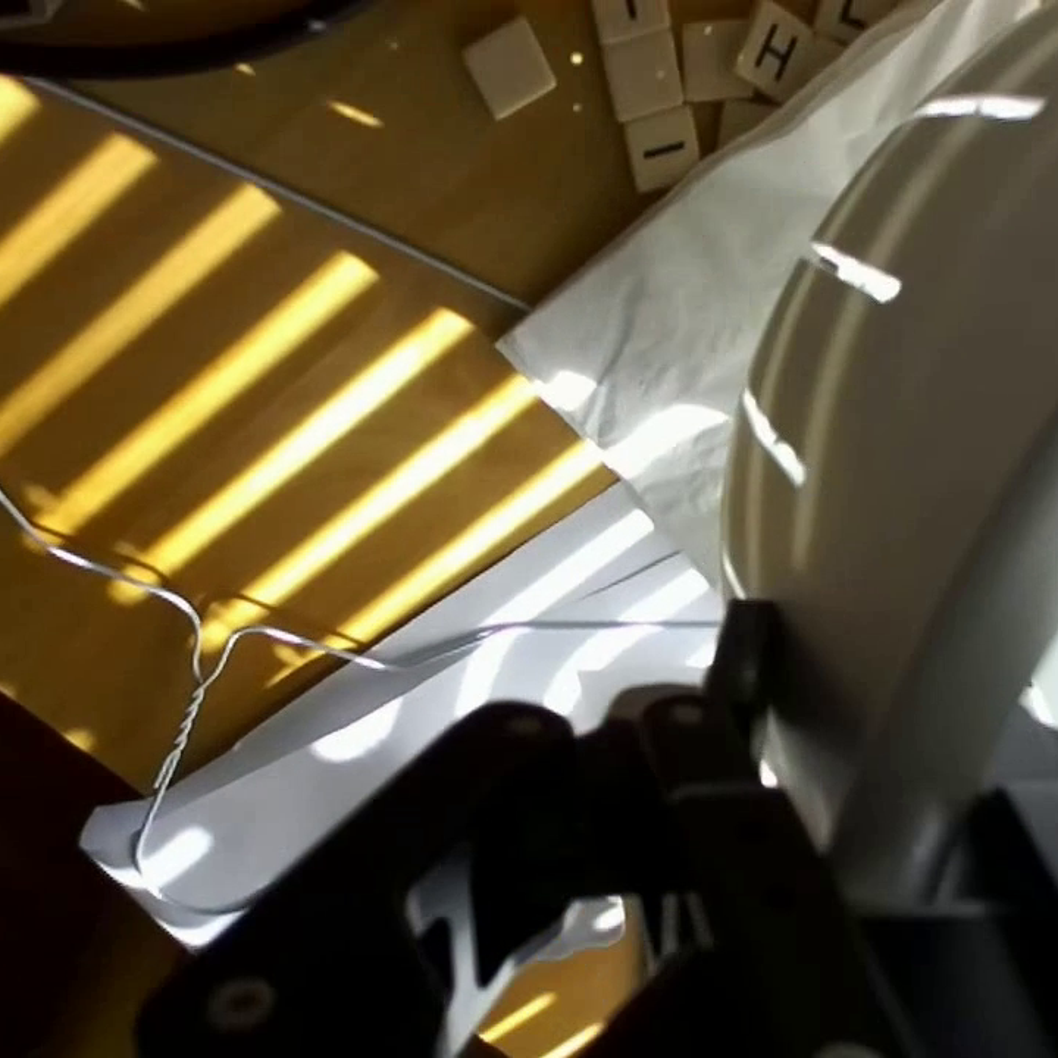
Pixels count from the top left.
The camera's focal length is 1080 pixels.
How far should the jaws open to grab one of the tiles?
Answer:
about 0.7 inches
Next: the tiles or the pale sheet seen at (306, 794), which is closer to the camera?
Answer:
the tiles
